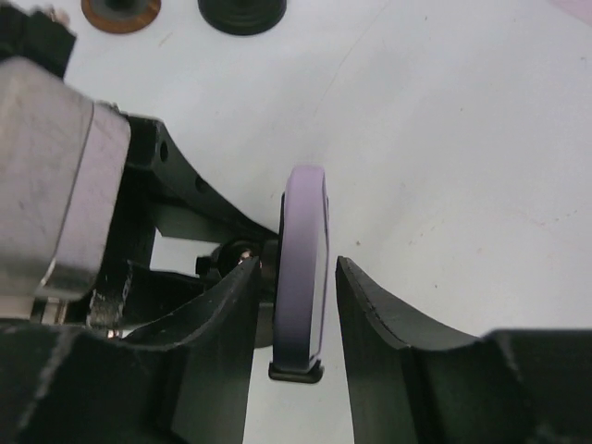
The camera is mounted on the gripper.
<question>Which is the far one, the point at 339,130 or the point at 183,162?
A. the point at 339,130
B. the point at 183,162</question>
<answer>A</answer>
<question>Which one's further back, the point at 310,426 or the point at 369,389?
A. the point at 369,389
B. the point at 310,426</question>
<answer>B</answer>
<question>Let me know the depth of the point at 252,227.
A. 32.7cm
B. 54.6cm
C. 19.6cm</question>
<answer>C</answer>
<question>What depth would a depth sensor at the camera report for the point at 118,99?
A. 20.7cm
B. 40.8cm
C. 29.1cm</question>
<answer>B</answer>
